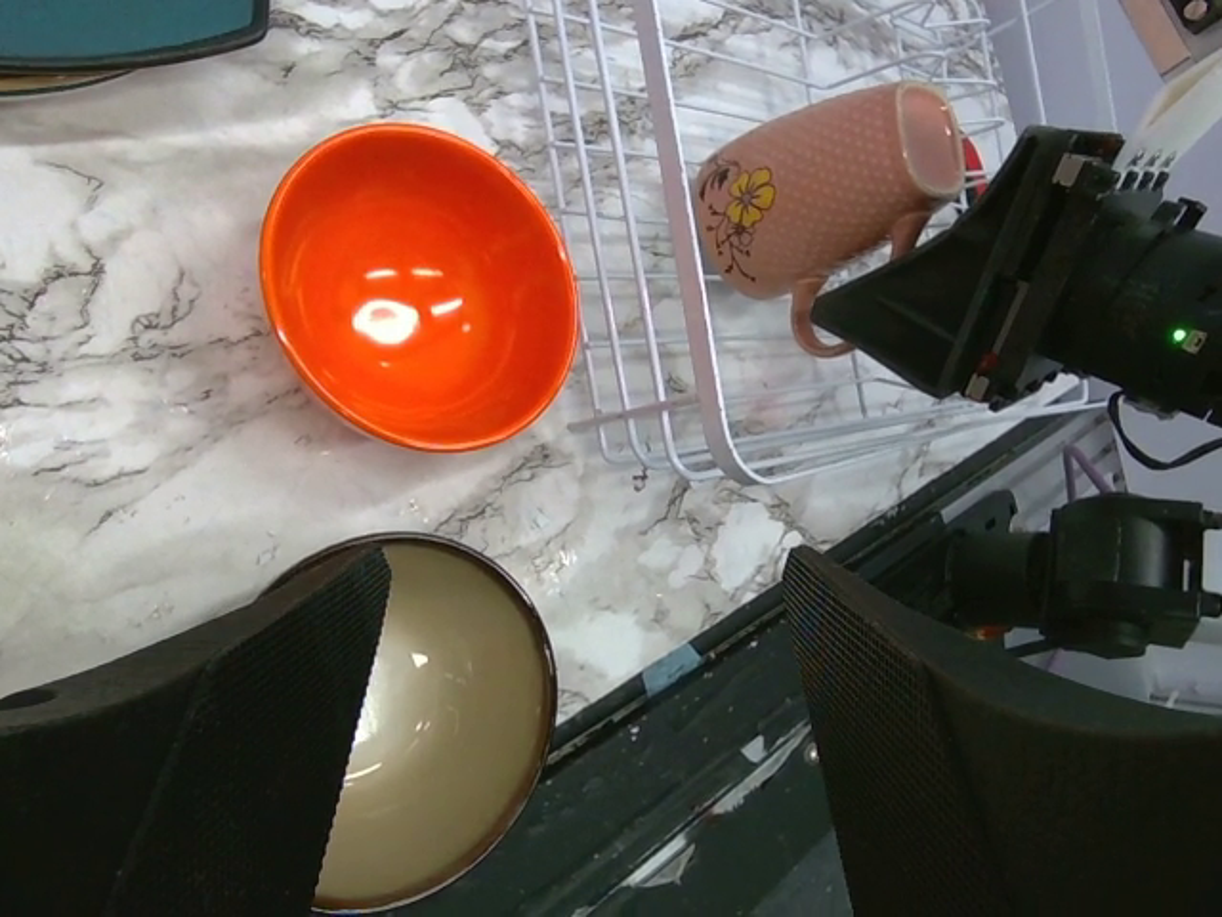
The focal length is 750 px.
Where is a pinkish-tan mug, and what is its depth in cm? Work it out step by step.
Position in the image: (850, 172)
Edges: (751, 296), (896, 83)
Size in the image = sqrt((896 - 751)^2 + (296 - 83)^2) = 258 px
Real size: about 11.1 cm
Depth = focal length * real size / size in the image = 750 * 11.1 / 258 = 32.3 cm
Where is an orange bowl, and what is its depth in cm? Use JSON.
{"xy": [417, 276], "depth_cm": 27.8}
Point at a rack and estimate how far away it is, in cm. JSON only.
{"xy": [701, 386], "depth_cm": 24.2}
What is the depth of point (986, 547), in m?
0.491
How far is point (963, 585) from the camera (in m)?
0.493
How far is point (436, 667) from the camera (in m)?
0.273
